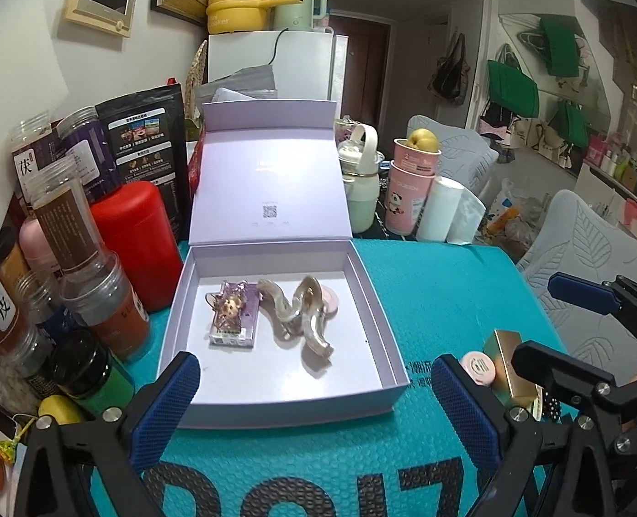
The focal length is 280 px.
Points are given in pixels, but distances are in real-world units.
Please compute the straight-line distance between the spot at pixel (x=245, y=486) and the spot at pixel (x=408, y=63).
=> Approximately 350.8 cm
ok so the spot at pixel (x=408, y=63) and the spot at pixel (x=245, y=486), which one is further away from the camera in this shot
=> The spot at pixel (x=408, y=63)
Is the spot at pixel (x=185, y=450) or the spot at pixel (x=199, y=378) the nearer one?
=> The spot at pixel (x=199, y=378)
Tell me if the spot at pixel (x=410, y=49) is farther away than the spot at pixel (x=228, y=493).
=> Yep
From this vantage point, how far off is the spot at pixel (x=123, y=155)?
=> Approximately 29.8 cm
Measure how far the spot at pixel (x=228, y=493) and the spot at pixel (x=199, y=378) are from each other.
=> Approximately 16.7 cm
